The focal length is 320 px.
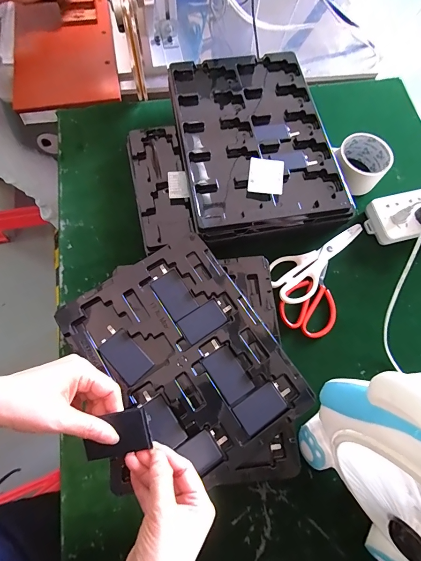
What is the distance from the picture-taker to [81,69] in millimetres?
744

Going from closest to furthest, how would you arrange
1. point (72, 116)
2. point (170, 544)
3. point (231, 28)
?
point (170, 544) → point (72, 116) → point (231, 28)

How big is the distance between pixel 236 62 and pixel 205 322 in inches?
18.39

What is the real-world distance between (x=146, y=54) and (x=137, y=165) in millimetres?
322

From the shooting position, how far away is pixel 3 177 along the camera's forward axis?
2.773ft

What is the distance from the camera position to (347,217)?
0.478 metres

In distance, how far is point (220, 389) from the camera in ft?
1.274

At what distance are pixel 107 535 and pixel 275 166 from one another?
0.539 metres

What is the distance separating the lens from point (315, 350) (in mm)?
461

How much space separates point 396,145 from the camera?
0.600 meters

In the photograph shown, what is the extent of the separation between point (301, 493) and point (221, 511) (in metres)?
0.106

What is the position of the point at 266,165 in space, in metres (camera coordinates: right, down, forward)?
(0.084, -0.175, 0.478)

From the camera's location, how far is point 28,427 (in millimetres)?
264

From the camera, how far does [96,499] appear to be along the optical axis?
0.394 metres

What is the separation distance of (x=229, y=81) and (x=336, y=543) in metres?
0.717

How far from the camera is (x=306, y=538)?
39.2 centimetres

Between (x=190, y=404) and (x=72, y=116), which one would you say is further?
(x=72, y=116)

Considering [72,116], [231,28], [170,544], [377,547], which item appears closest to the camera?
[170,544]

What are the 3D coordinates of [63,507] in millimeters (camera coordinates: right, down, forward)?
(-182, 281, 390)

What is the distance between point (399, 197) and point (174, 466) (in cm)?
52.7

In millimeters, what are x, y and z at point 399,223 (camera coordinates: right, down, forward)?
(305, -92, 509)

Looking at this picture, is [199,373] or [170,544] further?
[199,373]
